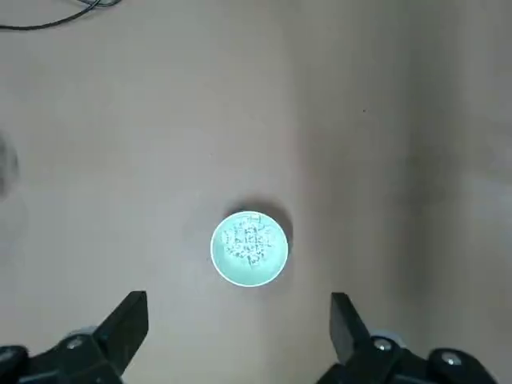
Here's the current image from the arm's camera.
Hey, how wide's the pale green bowl (centimeters)?
around 14 cm
